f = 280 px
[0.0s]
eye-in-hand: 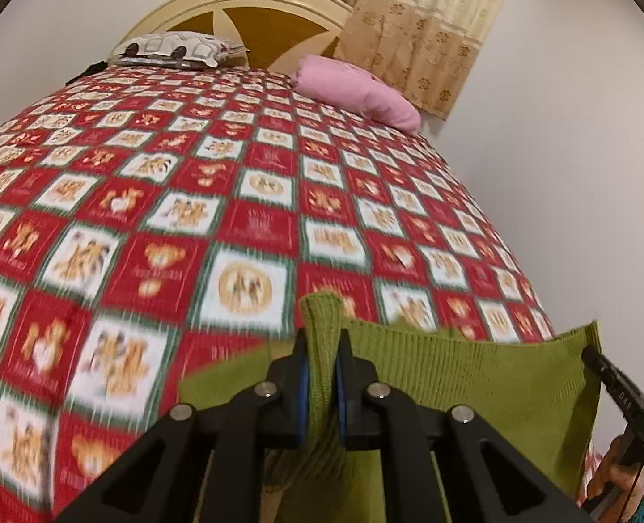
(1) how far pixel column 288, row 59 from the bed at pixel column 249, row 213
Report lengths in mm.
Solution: Roughly 1302 millimetres
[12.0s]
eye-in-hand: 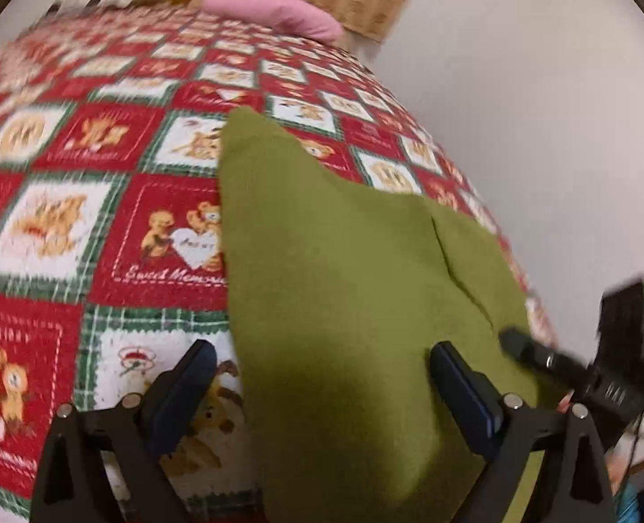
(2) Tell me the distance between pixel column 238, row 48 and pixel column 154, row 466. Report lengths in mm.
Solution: Roughly 603 millimetres
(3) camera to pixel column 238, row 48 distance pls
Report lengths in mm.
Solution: Roughly 400 millimetres
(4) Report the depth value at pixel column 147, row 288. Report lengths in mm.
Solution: Roughly 109 millimetres
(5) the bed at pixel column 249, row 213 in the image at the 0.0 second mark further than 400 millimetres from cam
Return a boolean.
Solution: False
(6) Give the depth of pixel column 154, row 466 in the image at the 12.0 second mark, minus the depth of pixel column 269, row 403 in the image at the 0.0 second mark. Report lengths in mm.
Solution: -30 millimetres
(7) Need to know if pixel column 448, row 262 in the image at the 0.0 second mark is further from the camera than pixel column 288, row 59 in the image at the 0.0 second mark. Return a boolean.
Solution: False
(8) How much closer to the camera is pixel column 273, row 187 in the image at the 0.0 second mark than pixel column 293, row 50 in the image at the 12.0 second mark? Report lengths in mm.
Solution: 166 millimetres
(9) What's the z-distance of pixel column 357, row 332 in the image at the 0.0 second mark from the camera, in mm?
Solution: Roughly 142 millimetres
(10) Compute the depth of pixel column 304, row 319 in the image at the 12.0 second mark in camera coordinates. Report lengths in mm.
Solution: Roughly 104 millimetres
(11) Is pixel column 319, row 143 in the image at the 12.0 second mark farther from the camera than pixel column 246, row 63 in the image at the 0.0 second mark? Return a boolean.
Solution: False
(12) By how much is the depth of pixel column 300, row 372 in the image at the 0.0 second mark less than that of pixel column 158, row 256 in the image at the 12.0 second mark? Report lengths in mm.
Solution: 35 millimetres
